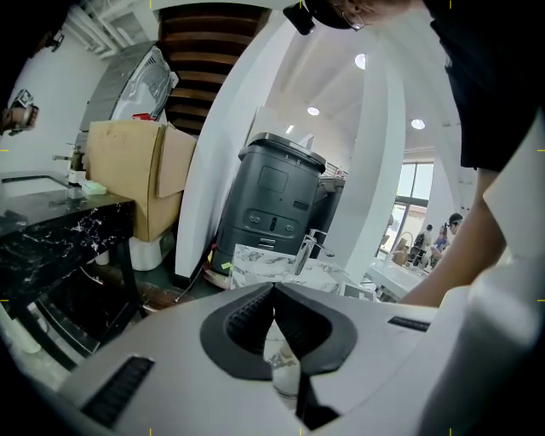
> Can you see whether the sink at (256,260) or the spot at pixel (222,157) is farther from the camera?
The spot at pixel (222,157)
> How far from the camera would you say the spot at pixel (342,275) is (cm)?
Roughly 45.5 centimetres
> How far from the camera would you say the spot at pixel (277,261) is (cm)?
Roughly 45.1 centimetres
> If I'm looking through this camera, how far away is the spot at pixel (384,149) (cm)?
Roughly 47.1 centimetres
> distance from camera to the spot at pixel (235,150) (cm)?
Roughly 110.2 centimetres
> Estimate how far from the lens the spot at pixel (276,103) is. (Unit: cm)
Roughly 339.0 centimetres
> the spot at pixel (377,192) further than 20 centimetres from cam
Yep
